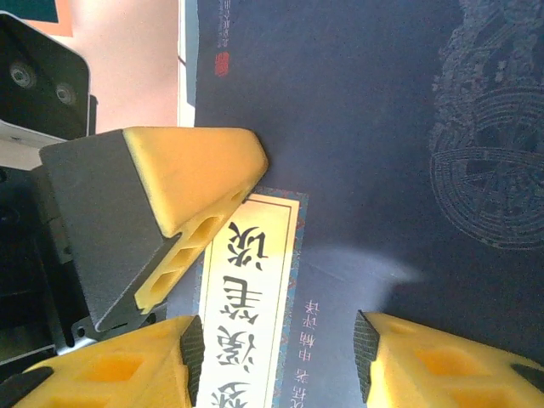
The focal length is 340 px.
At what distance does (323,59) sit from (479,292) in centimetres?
7.1

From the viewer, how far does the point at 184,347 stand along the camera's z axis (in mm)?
78

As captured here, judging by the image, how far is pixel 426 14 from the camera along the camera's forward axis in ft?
0.25

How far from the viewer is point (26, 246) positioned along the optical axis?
106 mm

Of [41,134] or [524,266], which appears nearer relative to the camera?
[524,266]

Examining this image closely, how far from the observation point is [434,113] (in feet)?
0.26

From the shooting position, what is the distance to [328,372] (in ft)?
0.33

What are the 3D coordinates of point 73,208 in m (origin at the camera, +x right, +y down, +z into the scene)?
(-0.056, 0.000, 0.094)

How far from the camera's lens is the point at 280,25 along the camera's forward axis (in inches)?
3.89

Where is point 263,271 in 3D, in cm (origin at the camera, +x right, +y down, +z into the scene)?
(-0.3, 2.0, 10.8)

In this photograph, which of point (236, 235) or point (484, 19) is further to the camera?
point (236, 235)

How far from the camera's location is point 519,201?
2.64 inches

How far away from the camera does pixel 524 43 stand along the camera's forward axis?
6.4cm

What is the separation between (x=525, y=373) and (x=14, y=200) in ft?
0.46

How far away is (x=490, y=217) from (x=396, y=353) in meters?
0.04

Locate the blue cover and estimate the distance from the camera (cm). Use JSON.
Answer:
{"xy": [382, 127], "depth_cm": 8.6}

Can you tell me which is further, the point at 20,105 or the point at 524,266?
the point at 20,105

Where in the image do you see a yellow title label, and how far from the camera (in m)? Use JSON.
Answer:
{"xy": [247, 314], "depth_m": 0.110}

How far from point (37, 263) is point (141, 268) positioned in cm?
4.5
